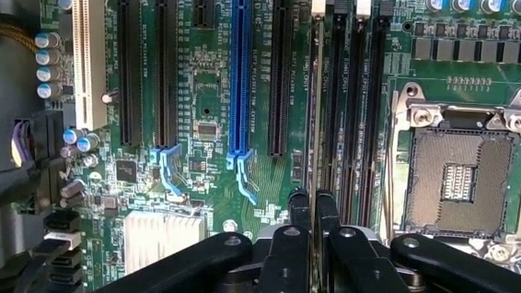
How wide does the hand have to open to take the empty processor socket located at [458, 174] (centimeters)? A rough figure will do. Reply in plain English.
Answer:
The real-world width of the empty processor socket located at [458, 174] is close to 5 cm.
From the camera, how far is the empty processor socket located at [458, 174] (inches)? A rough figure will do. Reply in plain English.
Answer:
The estimated depth of the empty processor socket located at [458, 174] from the camera is 7 in.
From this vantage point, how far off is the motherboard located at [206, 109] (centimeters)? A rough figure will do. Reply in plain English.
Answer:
From the viewpoint of this photo, the motherboard located at [206, 109] is 20 cm away.
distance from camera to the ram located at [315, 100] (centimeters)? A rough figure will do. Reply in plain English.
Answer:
The distance from the camera to the ram located at [315, 100] is 19 cm.
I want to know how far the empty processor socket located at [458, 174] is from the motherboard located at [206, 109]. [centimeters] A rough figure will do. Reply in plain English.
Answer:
Straight-line distance, the empty processor socket located at [458, 174] to the motherboard located at [206, 109]: 14 cm.
